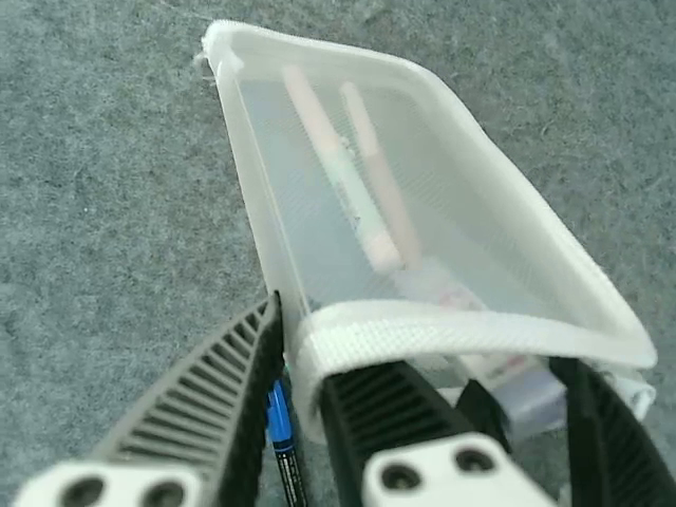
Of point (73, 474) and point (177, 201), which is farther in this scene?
point (177, 201)

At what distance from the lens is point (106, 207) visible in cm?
24.2

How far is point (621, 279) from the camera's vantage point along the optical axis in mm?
285

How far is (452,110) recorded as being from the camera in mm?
268

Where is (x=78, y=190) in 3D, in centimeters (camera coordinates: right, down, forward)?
(-12.9, -3.4, 24.0)

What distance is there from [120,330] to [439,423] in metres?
0.203

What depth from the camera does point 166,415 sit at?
9.0 cm

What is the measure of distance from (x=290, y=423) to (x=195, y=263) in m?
0.098

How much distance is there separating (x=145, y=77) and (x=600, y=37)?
0.264 m

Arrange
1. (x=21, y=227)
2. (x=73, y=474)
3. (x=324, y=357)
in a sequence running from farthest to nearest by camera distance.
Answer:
(x=21, y=227)
(x=324, y=357)
(x=73, y=474)

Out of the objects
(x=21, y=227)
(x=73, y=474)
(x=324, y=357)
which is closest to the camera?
(x=73, y=474)

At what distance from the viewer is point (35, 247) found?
0.236 meters

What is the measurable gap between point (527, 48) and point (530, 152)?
6.2 centimetres

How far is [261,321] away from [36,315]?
17.0 cm

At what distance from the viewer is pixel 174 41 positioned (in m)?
0.250

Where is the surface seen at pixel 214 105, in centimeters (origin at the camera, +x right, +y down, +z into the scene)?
(-6.4, -8.1, 25.2)

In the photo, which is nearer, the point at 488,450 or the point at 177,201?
the point at 488,450

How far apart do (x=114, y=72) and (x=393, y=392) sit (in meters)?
0.231

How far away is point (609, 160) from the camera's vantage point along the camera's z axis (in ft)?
0.938

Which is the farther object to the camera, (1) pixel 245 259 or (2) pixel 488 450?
(1) pixel 245 259

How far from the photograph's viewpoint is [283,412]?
0.825 feet

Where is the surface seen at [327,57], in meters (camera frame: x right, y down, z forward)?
(-0.005, -0.109, 0.259)

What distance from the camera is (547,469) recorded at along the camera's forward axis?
10.86 inches
